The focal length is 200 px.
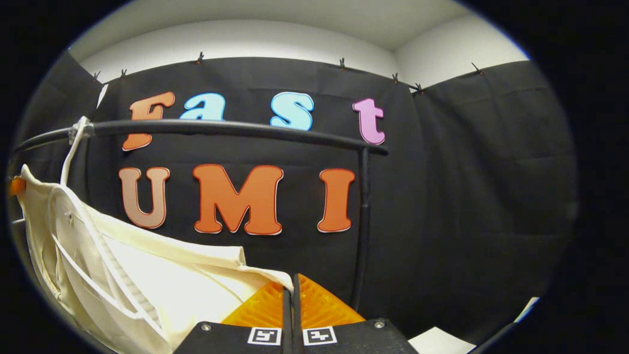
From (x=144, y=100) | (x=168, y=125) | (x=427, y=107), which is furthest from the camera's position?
(x=427, y=107)

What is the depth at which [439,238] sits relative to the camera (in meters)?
0.833

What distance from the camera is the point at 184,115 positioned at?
0.705m

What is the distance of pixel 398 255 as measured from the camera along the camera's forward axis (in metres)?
0.856

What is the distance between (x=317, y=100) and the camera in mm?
907

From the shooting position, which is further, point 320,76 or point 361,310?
point 320,76

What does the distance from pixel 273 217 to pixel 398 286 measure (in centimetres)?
82.6

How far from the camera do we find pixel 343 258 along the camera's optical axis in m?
0.769

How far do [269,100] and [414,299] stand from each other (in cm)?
147.7

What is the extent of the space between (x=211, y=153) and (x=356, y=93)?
83.7cm

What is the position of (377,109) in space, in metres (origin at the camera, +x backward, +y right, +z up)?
(-0.990, 0.367, 0.431)

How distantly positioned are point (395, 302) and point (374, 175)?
0.844 meters

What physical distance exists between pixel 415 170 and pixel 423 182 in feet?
0.318

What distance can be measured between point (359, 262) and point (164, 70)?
135.0 cm

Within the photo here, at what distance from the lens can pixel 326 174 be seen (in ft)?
2.673

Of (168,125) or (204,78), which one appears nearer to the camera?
(168,125)

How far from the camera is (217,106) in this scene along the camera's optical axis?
75.8 cm

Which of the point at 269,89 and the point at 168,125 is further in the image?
the point at 269,89

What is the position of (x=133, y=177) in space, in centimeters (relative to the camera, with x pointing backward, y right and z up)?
(-57.1, -80.2, 1.5)

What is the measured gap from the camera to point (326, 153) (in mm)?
841

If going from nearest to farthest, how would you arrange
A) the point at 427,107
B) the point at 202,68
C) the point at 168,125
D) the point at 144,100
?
1. the point at 168,125
2. the point at 144,100
3. the point at 202,68
4. the point at 427,107

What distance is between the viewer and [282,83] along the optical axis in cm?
87.2

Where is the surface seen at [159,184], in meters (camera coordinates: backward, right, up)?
(-0.615, -0.650, -0.024)
